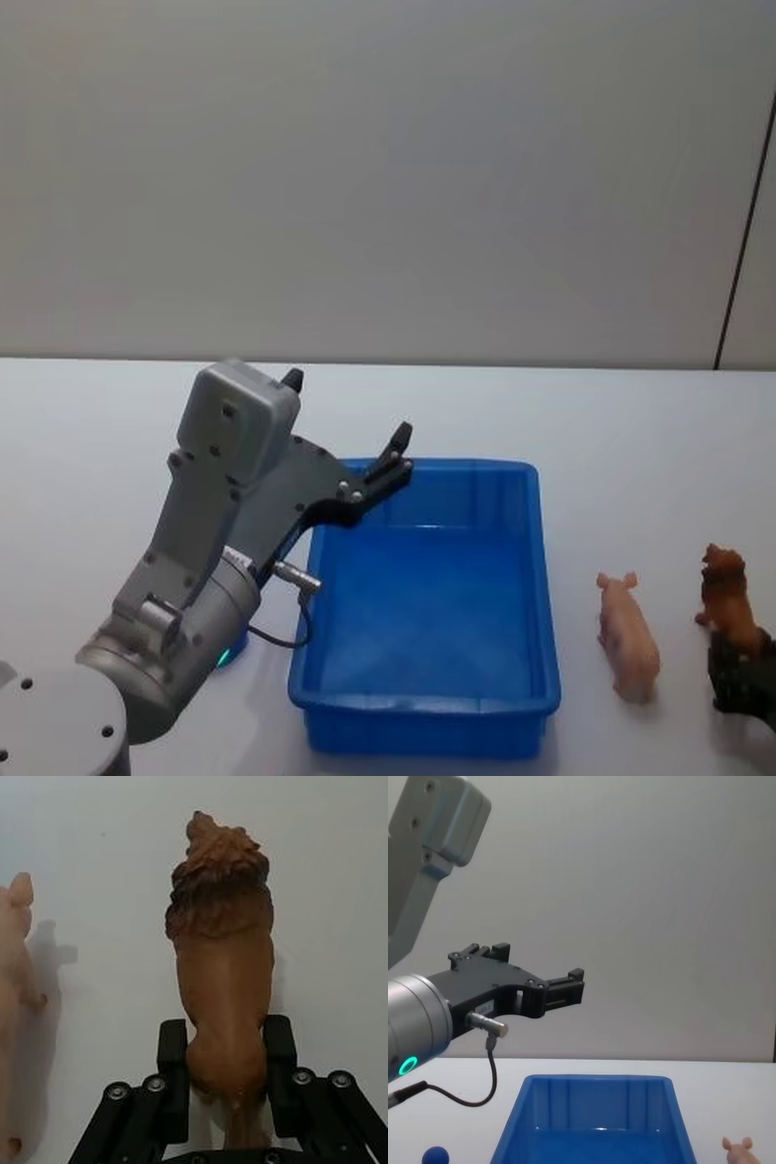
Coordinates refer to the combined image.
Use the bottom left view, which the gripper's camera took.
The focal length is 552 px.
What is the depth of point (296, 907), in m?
0.24
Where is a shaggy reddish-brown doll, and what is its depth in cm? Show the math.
Pixel: (221, 944)
Edge pixels: (178, 980), (271, 978)
Apparent size = √((271 − 178)² + (980 − 978)²) = 93 px
Real size ≈ 2.9 cm
Depth = focal length × real size ÷ apparent size = 552 × 2.9 ÷ 93 = 17.2 cm
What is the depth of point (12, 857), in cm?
26.7
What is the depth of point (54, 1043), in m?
0.21
